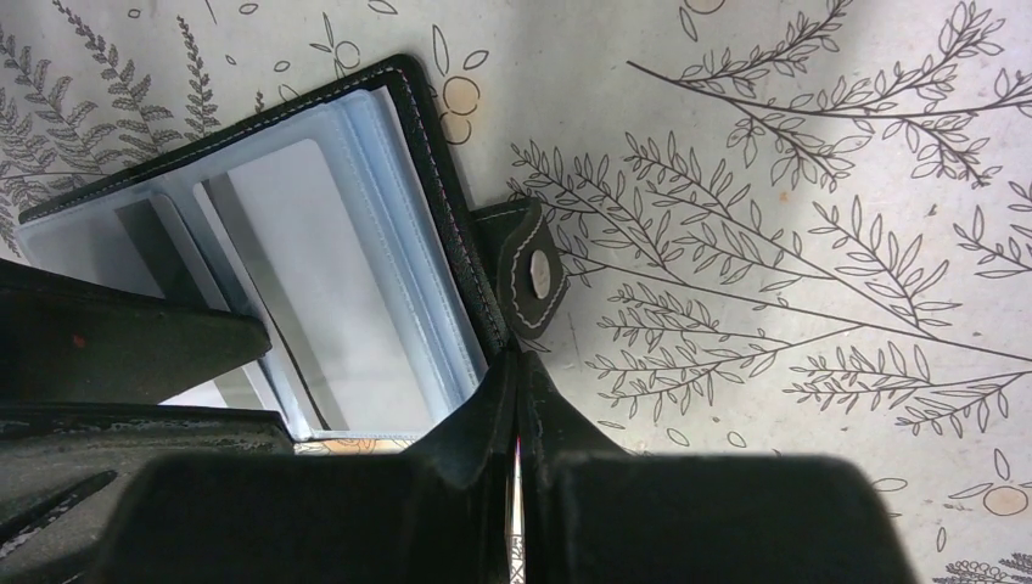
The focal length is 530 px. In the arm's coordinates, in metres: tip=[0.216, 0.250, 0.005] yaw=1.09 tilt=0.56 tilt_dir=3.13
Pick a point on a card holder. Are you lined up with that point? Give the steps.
Card holder: at (291, 224)
Going straight down, the gripper lands at: (521, 357)
Gap right in the image ≈ -0.061 m
Gap up in the image ≈ 0.038 m
Image right, in the arm's axes = (cos(yaw), sin(yaw)) = (cos(1.09), sin(1.09)) = (0.462, 0.887)
Image up, in the arm's axes = (-sin(yaw), cos(yaw)) = (-0.887, 0.462)
Move = gap right * image right + gap up * image up = -0.061 * (0.462, 0.887) + 0.038 * (-0.887, 0.462) = (-0.062, -0.037) m
Target = tip + move = (0.216, 0.250) + (-0.062, -0.037) = (0.154, 0.213) m
Length of the move = sqrt((-0.062)^2 + (-0.037)^2) = 0.072 m
Lined up (within 0.02 m)? 0.072 >= 0.02, so no
